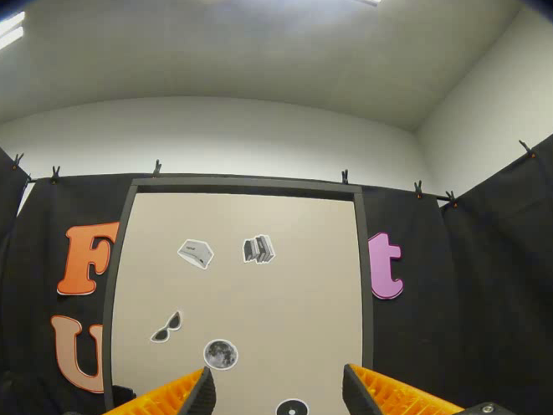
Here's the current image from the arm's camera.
Please tell me the depth of the spot at pixel (x=222, y=64) as seen from the camera.
Answer: 1618 mm.
Please tell me the depth of the spot at pixel (x=450, y=174) as seen from the camera.
Answer: 1526 mm.
Please tell me the depth of the shoe cabinet at (x=238, y=345) as seen from the camera.
Answer: 297 mm.
Please tell me the depth of the spot at pixel (x=111, y=383) as seen from the camera.
Answer: 255 mm.
Please tell me the depth of the spot at pixel (x=151, y=163) as seen from the camera.
Answer: 1400 mm.
Please tell me the depth of the spot at pixel (x=505, y=215) as seen from the camera.
Answer: 740 mm.
Please tell me the depth of the spot at pixel (x=56, y=229) as seen from the camera.
Answer: 846 mm from the camera.
